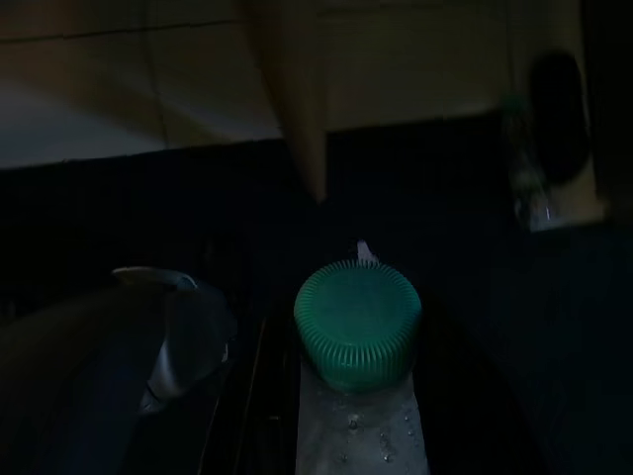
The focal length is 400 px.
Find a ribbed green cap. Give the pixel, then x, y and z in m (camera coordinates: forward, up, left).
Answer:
[358,324], at (0.082, -0.019, -0.009)

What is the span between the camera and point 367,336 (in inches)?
3.10

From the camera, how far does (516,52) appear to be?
589 millimetres

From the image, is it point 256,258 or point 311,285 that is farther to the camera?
point 256,258

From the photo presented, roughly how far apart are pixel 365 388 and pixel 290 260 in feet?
1.64

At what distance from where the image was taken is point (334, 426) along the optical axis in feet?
0.28

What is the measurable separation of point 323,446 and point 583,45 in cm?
67.8

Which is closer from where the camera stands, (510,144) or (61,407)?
(61,407)

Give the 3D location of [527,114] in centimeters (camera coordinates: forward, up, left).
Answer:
(59.3, 18.0, -32.4)

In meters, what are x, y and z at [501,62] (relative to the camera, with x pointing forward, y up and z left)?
(0.591, 0.258, -0.285)

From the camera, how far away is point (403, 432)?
0.08 metres

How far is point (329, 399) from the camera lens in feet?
0.29

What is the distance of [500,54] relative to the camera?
1.936 ft

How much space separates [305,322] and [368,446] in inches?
1.13

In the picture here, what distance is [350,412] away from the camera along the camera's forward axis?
0.283 feet

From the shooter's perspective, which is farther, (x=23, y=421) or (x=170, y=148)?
(x=170, y=148)

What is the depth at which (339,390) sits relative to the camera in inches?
3.40

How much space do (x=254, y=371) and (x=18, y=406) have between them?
8.2cm
